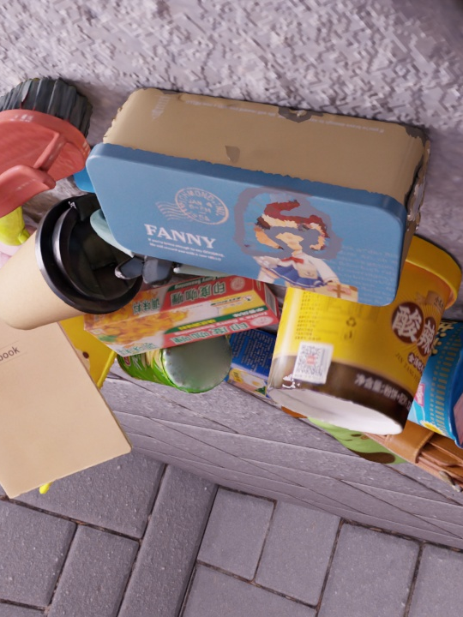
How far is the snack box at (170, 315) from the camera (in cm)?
68.9
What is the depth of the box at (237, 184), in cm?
42.5
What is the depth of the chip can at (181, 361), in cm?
83.7
